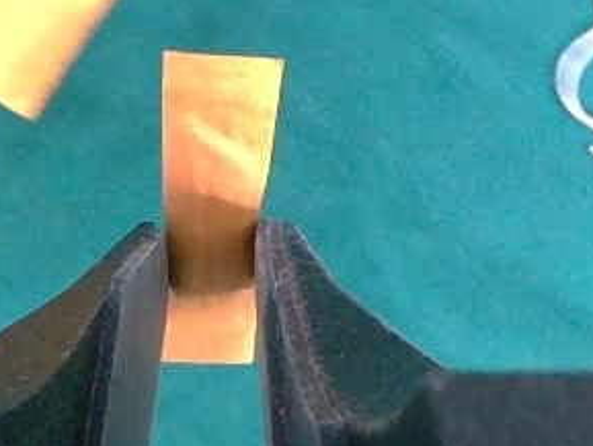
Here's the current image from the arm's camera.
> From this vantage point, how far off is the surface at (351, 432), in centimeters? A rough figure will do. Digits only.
4
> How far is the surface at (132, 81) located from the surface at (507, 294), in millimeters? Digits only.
127
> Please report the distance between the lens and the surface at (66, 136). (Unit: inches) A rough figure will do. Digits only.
8
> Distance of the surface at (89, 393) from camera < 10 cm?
Yes
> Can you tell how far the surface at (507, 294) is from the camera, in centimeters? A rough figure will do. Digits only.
24
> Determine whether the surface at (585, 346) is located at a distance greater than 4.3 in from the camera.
Yes
